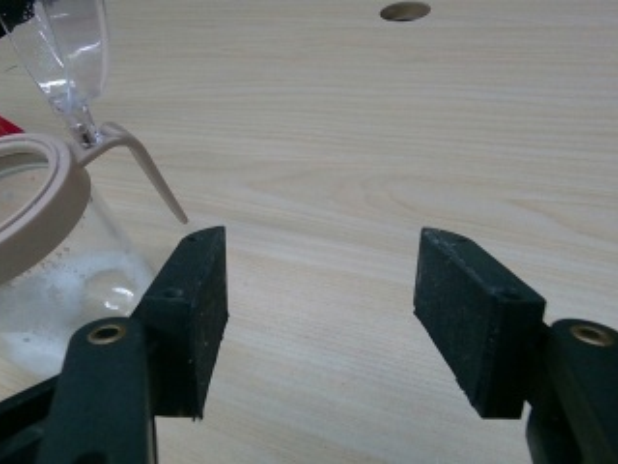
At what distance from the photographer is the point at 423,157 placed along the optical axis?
0.274m

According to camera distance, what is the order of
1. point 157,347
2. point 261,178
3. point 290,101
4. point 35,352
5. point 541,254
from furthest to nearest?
point 290,101, point 261,178, point 541,254, point 35,352, point 157,347

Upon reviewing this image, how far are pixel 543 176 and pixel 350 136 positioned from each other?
0.123 m

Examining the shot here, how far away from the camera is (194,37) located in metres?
0.461

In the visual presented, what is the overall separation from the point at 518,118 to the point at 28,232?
0.952 feet

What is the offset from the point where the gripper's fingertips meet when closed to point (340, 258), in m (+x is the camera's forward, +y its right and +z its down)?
(0.115, 0.014, 0.008)

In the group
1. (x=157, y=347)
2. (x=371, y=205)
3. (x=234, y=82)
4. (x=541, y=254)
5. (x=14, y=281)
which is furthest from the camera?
(x=234, y=82)

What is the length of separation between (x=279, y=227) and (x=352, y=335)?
0.082 m

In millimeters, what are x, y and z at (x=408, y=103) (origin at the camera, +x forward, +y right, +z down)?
(317, 74, -96)

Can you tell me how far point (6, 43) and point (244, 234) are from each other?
54.1cm

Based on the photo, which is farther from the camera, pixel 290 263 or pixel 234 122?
pixel 234 122

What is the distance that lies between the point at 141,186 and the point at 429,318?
0.250 m

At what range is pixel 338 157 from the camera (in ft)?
0.936

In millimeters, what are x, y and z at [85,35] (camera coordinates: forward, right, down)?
(137, -76, -66)

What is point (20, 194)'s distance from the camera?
0.178 meters

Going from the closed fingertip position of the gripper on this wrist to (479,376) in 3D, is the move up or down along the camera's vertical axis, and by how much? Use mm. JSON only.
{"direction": "down", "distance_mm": 20}

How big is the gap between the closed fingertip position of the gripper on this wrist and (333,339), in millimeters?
95

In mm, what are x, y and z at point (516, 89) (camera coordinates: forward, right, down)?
(309, 149, -103)

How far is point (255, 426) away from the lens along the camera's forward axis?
0.573ft

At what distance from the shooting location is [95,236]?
6.73 inches

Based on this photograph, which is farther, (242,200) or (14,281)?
(242,200)

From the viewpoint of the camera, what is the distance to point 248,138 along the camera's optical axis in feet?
1.033

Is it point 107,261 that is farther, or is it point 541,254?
point 541,254

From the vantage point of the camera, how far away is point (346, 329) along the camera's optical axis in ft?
0.654

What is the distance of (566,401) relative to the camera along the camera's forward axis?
0.197 ft

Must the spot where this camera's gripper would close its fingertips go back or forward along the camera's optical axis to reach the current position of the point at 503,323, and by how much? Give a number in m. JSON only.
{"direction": "back", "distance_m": 0.040}

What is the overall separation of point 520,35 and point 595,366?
37.9cm
